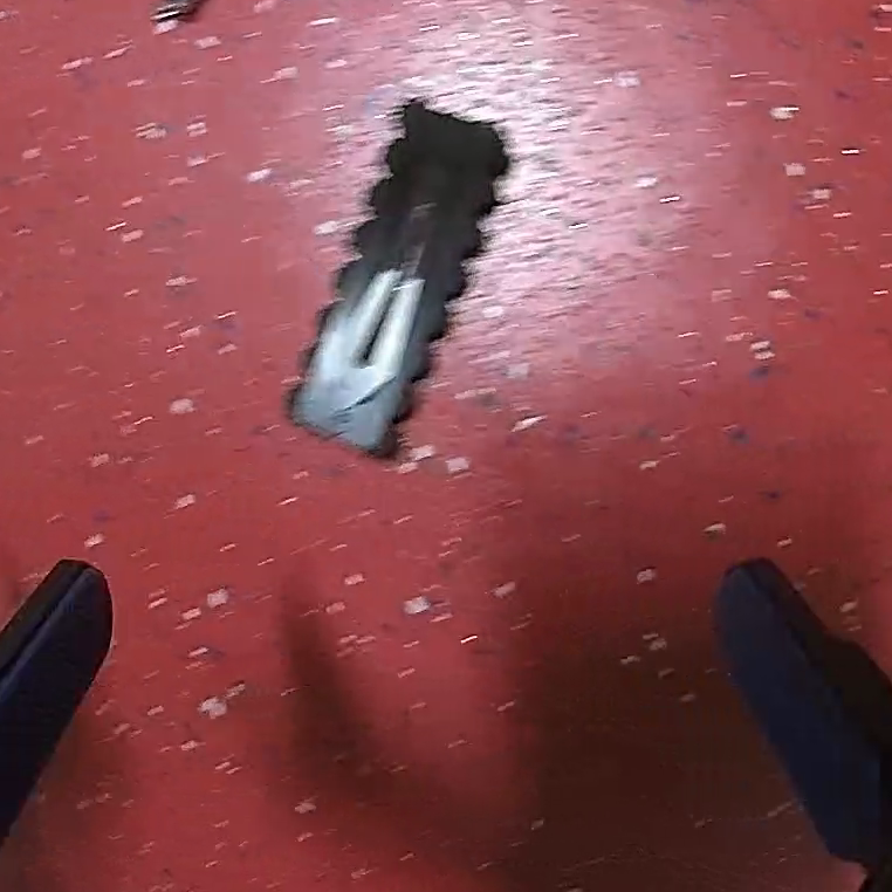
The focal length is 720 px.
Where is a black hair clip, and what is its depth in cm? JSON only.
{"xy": [446, 163], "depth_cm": 15.5}
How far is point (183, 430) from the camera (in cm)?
18.1
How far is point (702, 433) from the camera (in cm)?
14.9
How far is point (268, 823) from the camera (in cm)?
17.4
